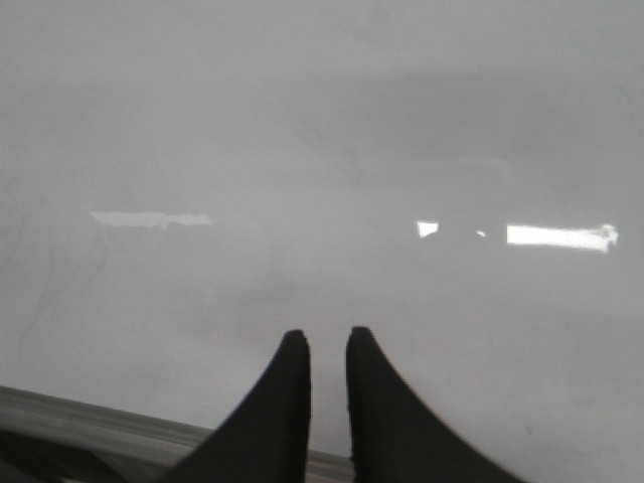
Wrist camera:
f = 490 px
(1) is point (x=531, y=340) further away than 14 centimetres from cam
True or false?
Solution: True.
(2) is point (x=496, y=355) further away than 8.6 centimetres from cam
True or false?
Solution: True.
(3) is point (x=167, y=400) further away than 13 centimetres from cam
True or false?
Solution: True.
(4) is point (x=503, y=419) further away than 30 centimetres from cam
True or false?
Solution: False.
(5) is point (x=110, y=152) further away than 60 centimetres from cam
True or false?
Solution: False.
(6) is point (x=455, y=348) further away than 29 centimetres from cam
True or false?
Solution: False.
